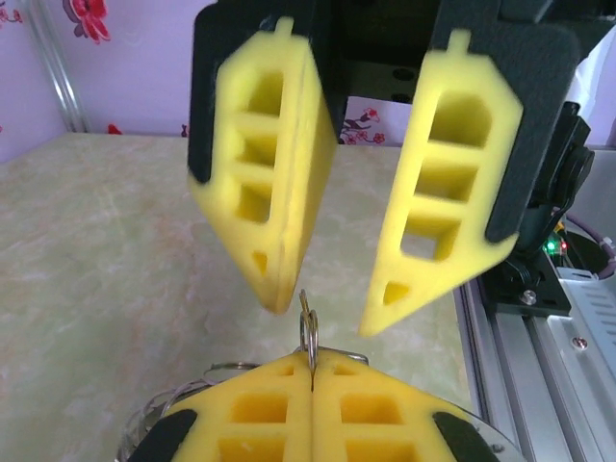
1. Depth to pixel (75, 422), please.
25.8 centimeters.
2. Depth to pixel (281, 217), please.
8.4 centimeters.
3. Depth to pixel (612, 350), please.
29.3 centimeters.
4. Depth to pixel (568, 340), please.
30.3 centimeters.
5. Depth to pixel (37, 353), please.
30.7 centimeters.
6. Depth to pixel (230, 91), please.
8.1 centimeters.
